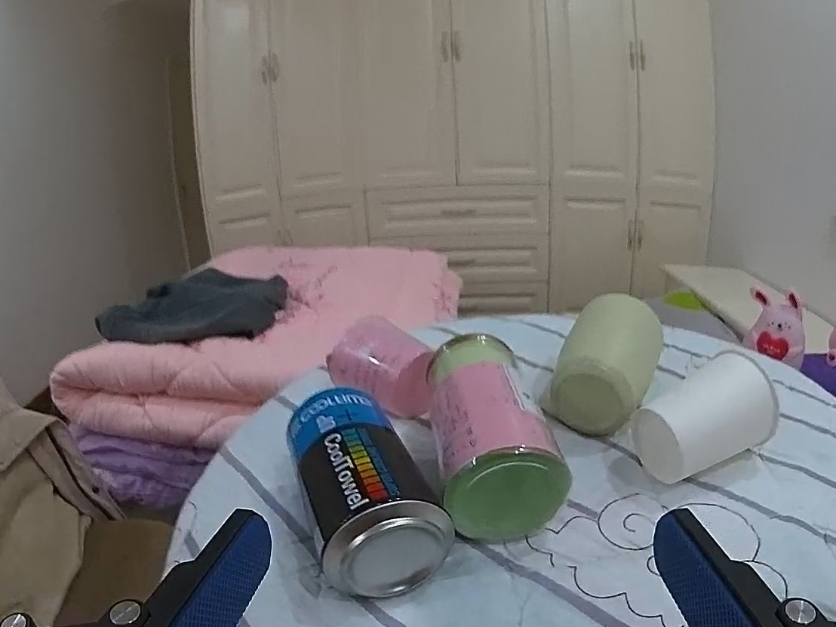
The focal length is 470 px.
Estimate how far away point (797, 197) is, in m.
1.211
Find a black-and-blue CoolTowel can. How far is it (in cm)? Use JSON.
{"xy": [383, 530], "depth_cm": 18.5}
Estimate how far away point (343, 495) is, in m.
0.195
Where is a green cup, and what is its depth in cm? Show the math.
Location: (613, 343)
Opposite edges: (563, 343), (650, 385)
Size in the image = sqrt((650 - 563)**2 + (385 - 343)**2) = 97 px
True size ~ 7.0 cm
Depth = focal length * true size / size in the image = 470 * 7.0 / 97 = 33.9 cm
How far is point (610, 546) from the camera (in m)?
0.232
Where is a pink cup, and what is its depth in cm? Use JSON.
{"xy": [375, 357], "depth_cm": 33.5}
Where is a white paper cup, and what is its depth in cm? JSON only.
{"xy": [723, 411], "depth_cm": 25.5}
